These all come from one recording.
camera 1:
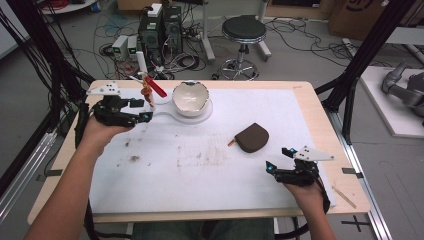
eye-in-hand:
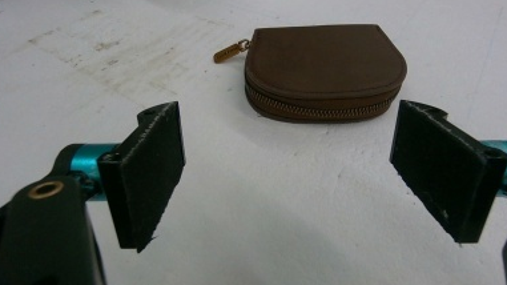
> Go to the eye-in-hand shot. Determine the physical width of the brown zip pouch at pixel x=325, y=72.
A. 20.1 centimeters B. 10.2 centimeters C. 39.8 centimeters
B
